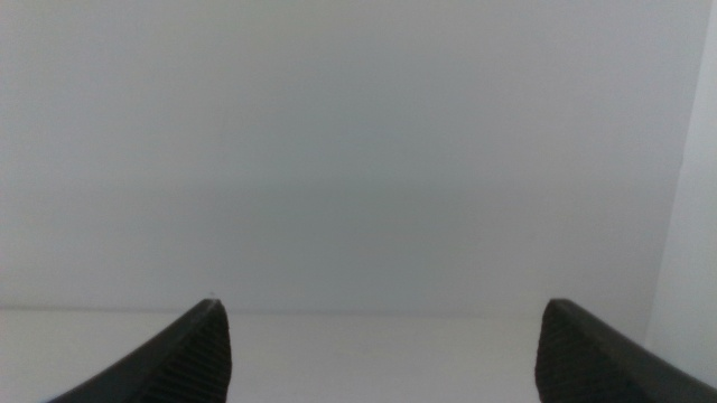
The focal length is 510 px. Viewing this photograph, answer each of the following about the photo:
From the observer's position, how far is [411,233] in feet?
2.177

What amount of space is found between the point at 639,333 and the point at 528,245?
197 mm

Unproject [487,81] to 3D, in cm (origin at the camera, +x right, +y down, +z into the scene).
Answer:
(15.2, -14.1, 60.0)

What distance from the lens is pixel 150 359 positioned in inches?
3.42

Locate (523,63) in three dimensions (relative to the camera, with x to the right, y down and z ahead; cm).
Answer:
(19.2, -16.0, 59.2)

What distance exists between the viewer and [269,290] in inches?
27.73

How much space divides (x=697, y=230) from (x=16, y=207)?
852mm

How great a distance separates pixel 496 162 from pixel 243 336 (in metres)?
0.384

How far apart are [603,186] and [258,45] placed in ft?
1.485

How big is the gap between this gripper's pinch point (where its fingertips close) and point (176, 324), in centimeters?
4.7

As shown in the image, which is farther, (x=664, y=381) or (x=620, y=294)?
(x=620, y=294)

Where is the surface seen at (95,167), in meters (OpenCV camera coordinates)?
(-0.343, -0.043, 0.665)

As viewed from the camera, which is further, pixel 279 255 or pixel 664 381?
pixel 279 255

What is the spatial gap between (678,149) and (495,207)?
221mm

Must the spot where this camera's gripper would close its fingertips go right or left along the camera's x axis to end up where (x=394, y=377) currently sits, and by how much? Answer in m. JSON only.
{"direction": "right", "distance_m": 0.033}

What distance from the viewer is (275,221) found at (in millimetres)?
673

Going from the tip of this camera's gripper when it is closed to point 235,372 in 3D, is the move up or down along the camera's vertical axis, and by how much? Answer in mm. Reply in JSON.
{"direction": "down", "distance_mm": 160}

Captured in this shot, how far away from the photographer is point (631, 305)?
66.9cm

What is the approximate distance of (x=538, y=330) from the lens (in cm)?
64.9

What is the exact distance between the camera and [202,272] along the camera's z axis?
0.704 m

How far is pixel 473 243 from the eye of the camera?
2.169ft

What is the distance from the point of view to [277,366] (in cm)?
57.7

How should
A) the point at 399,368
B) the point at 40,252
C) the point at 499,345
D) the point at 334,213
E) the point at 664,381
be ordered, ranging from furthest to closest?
1. the point at 40,252
2. the point at 334,213
3. the point at 499,345
4. the point at 399,368
5. the point at 664,381

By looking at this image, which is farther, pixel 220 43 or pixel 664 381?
pixel 220 43

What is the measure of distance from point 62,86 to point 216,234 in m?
0.262

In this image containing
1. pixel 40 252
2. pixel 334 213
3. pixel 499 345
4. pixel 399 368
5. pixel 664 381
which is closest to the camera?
pixel 664 381

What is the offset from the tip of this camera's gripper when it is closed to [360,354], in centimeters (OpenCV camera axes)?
(-0.5, 15.0, 48.0)
